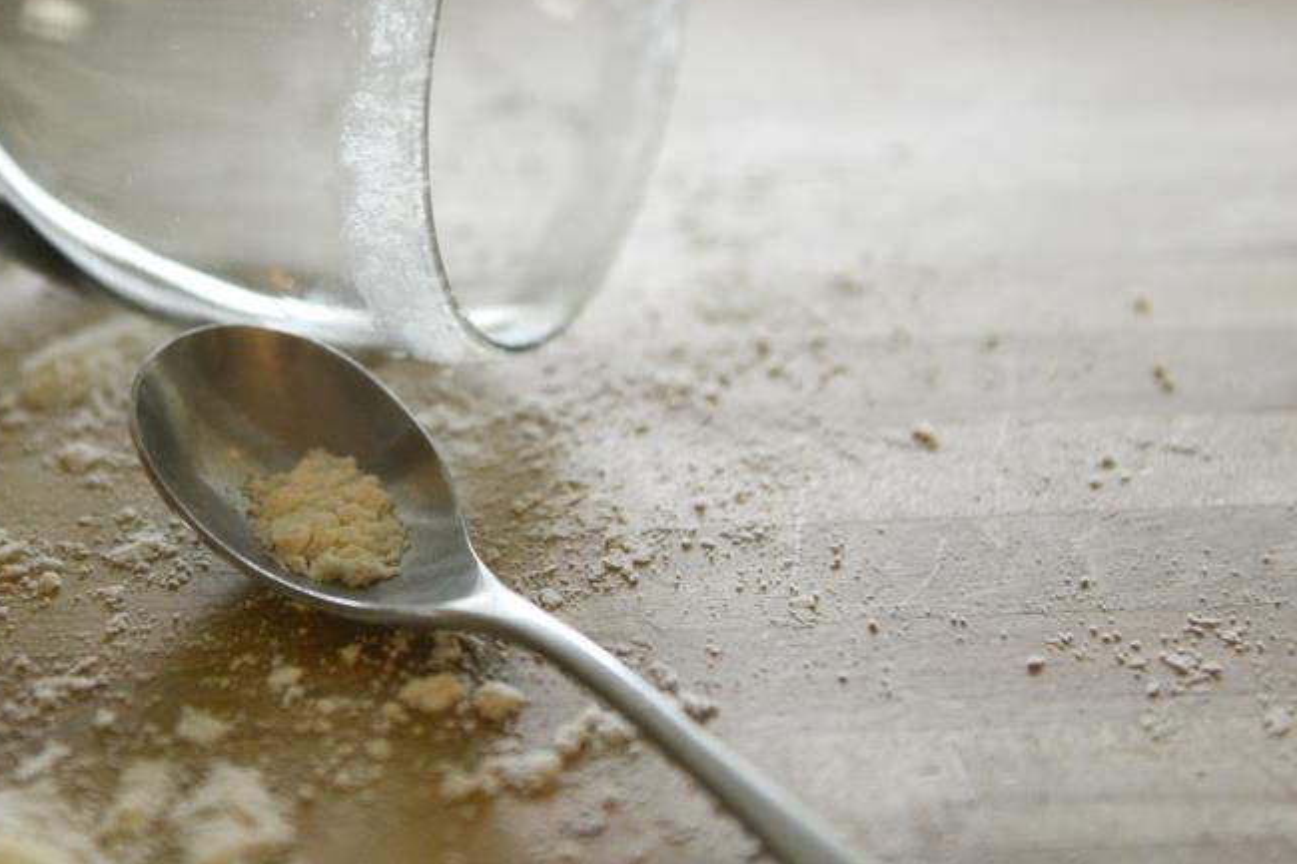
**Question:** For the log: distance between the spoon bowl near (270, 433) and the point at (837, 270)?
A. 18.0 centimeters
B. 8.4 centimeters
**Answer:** B. 8.4 centimeters

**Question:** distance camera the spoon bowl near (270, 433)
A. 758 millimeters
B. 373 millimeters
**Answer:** B. 373 millimeters

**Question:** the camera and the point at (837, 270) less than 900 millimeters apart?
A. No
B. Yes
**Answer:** B. Yes

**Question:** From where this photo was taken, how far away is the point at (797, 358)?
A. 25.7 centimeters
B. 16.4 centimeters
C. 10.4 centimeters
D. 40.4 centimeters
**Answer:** D. 40.4 centimeters

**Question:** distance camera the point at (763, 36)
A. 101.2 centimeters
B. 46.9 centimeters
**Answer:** B. 46.9 centimeters

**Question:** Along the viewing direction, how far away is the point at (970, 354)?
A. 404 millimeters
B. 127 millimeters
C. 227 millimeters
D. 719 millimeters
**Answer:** A. 404 millimeters

